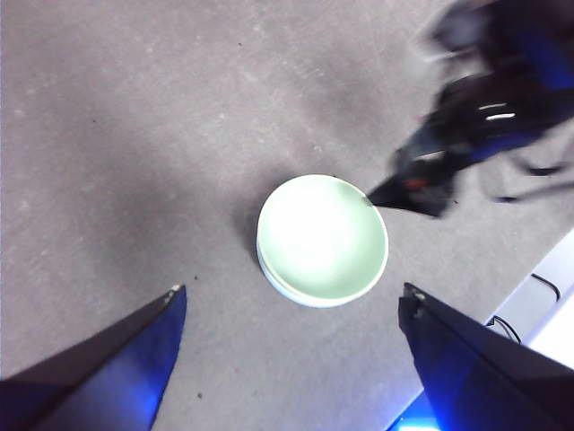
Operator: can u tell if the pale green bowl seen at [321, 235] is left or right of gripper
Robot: Right.
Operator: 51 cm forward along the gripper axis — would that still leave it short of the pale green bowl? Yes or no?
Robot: No.
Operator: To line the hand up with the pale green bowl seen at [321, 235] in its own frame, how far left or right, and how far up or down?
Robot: 3.4 cm to the right; 12.5 cm down.
